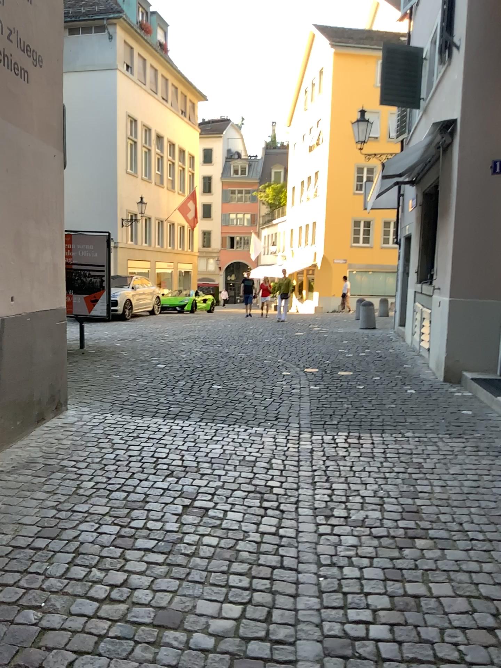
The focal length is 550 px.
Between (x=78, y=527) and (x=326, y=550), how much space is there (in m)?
1.22

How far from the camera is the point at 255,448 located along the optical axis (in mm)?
4141

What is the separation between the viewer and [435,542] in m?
2.72

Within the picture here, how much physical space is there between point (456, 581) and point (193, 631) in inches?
45.2

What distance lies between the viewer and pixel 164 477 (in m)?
3.45

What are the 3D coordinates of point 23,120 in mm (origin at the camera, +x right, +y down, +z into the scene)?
(-1572, -1437, 3861)

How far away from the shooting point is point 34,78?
400 centimetres

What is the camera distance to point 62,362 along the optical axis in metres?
4.76

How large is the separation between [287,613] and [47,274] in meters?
3.07

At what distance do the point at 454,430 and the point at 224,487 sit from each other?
2.25 metres

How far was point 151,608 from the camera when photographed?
2135 mm

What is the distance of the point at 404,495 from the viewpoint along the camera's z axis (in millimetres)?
3289

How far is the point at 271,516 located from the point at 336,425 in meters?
1.89

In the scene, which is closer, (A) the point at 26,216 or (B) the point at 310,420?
(A) the point at 26,216

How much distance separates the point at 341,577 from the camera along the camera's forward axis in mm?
2430

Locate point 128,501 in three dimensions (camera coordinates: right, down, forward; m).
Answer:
(-0.67, 0.96, 3.06)

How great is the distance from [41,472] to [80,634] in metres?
1.62

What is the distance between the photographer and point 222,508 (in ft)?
10.1

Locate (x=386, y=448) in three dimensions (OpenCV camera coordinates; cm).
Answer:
(102, 91, 414)
